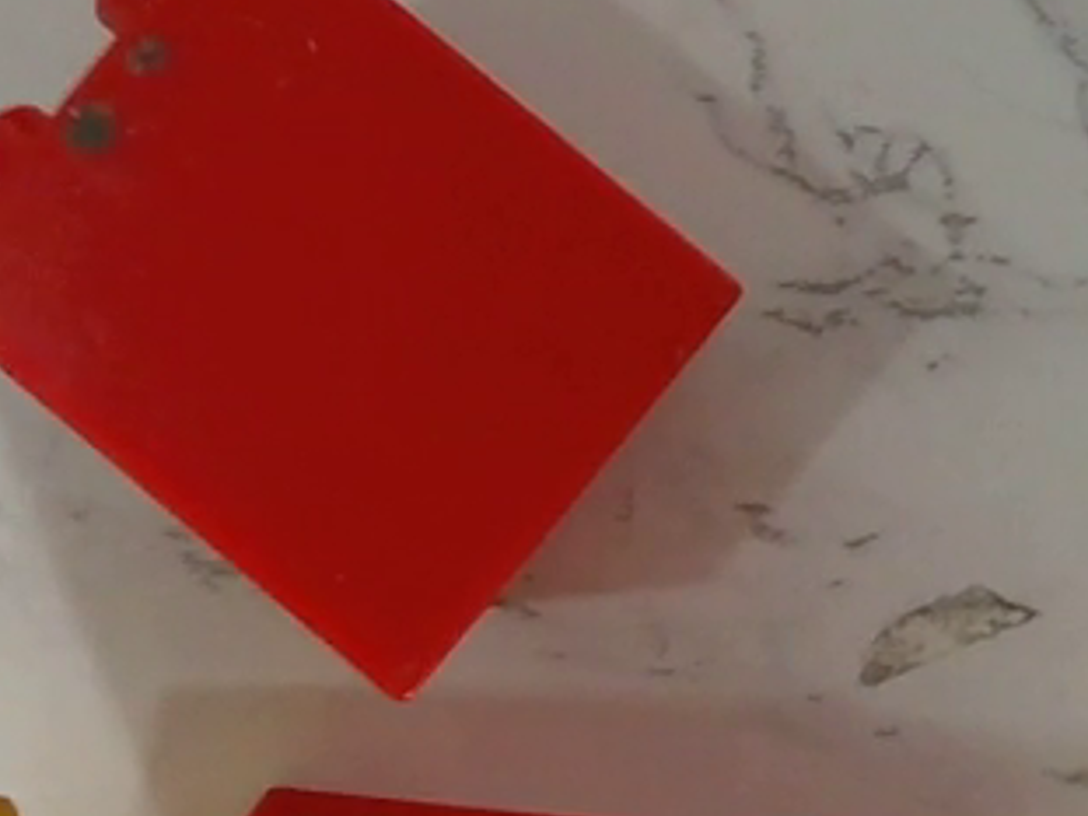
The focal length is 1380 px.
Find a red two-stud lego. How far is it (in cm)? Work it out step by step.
Pixel: (292, 264)
Edges: (78, 87), (572, 495)
Size in the image = √((572 − 78)² + (495 − 87)²) = 641 px
True size ≈ 3.8 cm
Distance = focal length × true size / size in the image = 1380 × 3.8 / 641 = 8.2 cm
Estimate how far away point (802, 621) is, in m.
0.111
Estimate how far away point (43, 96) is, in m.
0.112
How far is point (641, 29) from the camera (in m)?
0.112
